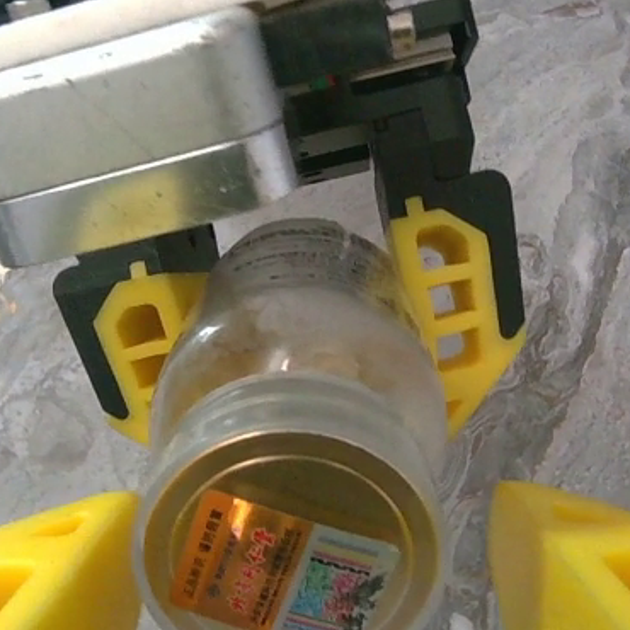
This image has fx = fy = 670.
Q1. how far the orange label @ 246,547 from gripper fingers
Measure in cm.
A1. approx 2.2 cm

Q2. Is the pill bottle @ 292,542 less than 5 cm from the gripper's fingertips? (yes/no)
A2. Yes.

